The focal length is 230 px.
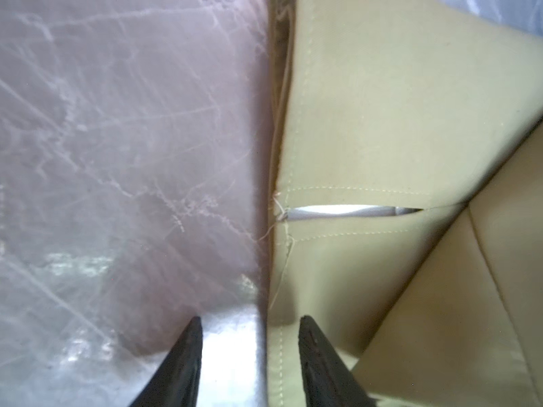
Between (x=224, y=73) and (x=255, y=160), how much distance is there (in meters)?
0.035

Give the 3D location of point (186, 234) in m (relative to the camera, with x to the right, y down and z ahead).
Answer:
(-0.035, 0.012, 0.090)

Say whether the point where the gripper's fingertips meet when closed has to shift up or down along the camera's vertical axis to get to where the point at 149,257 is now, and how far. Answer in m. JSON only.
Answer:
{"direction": "up", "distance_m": 0.030}

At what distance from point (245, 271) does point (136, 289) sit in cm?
4.4

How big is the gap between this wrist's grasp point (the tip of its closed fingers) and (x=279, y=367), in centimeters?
3.1

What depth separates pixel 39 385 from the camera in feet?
0.249

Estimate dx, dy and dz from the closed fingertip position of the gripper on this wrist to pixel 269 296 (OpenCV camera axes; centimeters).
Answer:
(0.8, -1.0, 0.9)

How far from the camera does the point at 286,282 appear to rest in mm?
101

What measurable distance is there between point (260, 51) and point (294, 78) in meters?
0.025

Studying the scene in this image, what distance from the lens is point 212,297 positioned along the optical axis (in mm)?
97

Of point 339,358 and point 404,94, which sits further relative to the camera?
point 404,94

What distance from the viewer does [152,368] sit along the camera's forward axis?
0.091m

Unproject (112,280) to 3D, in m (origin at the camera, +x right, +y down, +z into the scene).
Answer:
(-0.060, 0.027, 0.081)

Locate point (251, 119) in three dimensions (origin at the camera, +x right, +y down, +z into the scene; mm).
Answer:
(-9, -33, 95)

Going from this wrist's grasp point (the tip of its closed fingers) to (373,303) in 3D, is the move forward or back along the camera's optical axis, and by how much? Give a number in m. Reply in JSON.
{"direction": "forward", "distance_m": 0.024}

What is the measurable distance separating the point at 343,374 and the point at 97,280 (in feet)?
0.287

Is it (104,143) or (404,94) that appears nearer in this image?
(104,143)

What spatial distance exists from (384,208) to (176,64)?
0.106 m

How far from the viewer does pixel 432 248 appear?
125 mm

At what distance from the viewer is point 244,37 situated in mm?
90

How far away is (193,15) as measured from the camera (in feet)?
0.268

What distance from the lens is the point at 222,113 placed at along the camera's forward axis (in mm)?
90

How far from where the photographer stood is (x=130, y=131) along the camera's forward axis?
7.8 centimetres

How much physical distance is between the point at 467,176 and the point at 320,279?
0.287 feet

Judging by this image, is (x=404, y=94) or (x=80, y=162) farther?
(x=404, y=94)
